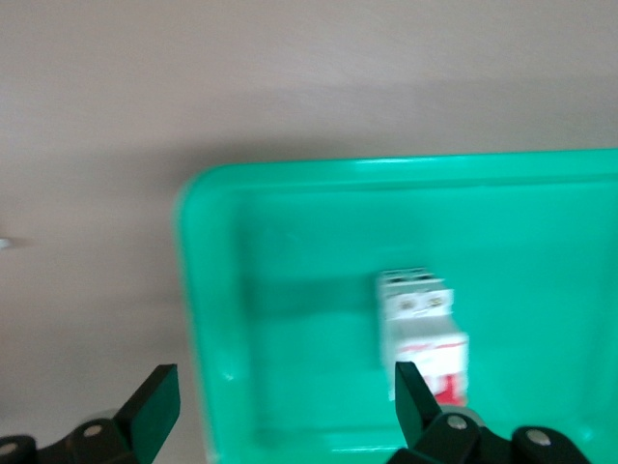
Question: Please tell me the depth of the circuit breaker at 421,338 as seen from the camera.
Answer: 20.4 cm from the camera.

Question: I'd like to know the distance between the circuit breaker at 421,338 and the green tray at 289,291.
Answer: It comes to 9.6 cm.

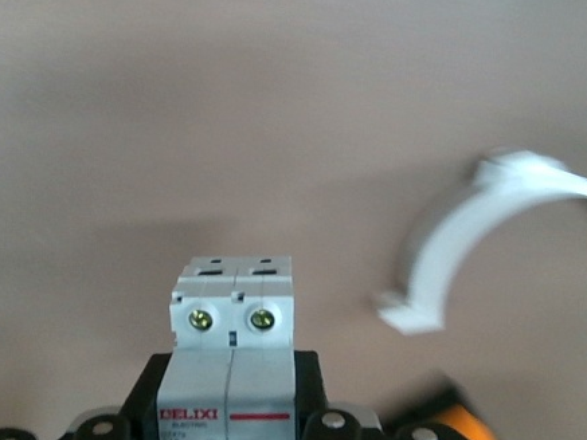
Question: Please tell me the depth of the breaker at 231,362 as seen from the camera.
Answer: 14.8 cm from the camera.

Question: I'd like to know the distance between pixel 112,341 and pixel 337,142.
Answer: It comes to 16.1 cm.

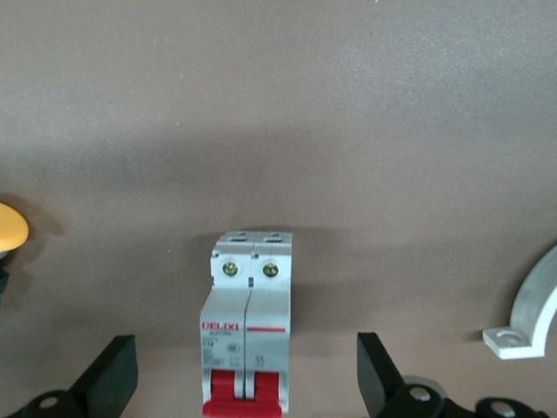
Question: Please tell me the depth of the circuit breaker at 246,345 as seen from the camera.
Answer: 15.0 cm from the camera.

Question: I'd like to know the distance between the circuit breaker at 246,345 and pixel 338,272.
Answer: It comes to 7.8 cm.

